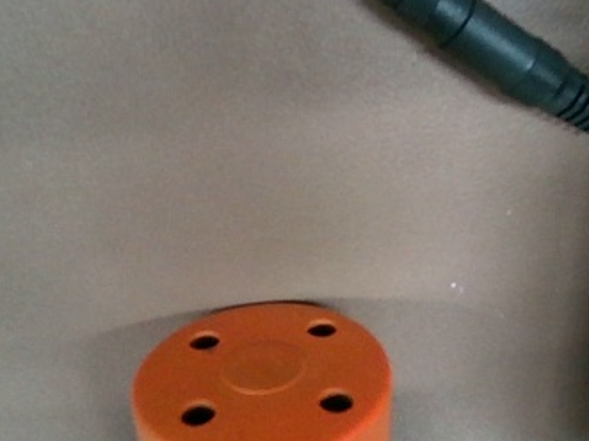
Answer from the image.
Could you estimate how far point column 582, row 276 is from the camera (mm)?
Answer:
144 mm
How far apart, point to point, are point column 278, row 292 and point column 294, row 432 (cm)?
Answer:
3.8 cm
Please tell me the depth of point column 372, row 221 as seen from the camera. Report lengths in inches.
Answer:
5.3 in
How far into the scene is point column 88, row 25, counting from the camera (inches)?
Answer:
4.5 in
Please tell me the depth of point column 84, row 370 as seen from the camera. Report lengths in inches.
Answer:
5.6 in
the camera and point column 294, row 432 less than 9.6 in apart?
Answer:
Yes
